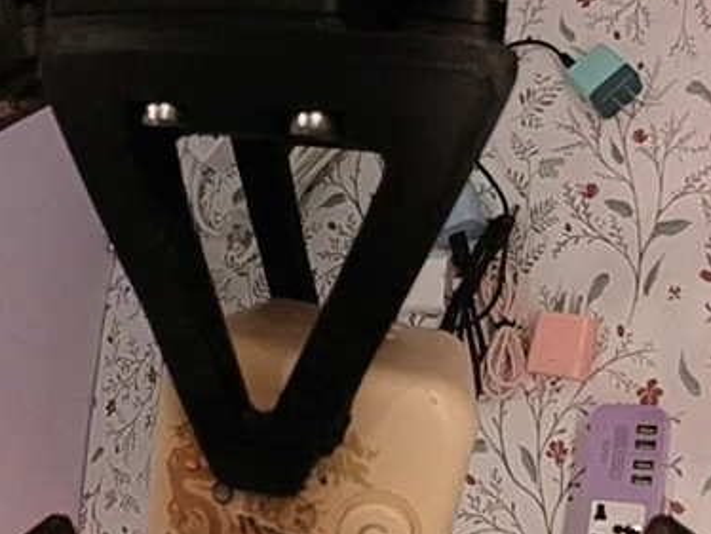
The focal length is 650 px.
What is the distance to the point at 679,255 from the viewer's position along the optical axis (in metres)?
0.41

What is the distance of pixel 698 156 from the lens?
16.32 inches

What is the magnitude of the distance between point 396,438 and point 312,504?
19 mm

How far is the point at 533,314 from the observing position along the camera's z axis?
45.4cm

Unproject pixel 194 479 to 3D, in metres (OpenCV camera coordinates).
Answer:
(-0.029, 0.038, 0.110)

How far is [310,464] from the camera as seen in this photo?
0.333 ft

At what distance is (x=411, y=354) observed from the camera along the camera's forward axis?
0.12 metres

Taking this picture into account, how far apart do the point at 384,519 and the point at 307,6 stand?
0.08 metres

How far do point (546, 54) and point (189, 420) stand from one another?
48.7 centimetres

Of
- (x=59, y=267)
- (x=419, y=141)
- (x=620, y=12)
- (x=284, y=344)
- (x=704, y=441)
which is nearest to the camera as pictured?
(x=419, y=141)

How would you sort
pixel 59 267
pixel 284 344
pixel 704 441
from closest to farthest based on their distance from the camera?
pixel 284 344 < pixel 704 441 < pixel 59 267

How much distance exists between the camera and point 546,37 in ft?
1.67

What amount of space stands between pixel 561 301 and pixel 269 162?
332mm

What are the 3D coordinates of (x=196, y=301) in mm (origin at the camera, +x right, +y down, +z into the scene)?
(-24, 5, 97)

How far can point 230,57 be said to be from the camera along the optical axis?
78 millimetres

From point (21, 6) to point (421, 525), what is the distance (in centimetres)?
13.0

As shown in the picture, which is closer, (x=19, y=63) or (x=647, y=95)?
(x=19, y=63)

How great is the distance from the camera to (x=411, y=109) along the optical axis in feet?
0.26

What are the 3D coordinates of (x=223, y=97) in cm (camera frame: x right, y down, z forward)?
(-1.7, -2.2, 8.2)

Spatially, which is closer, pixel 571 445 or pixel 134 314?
pixel 571 445

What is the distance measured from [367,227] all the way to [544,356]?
357 millimetres

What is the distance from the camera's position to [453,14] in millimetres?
105

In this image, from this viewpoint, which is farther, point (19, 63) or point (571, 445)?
point (571, 445)
